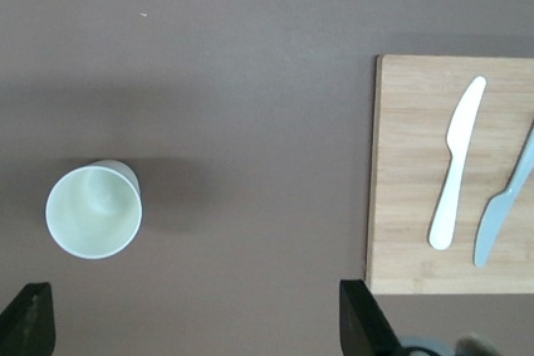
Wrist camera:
Question: How far are the tips of the gripper jaws from the white cup at (94, 200)? Use m. Tell me briefly.
Answer: Around 0.331 m, I'd say.

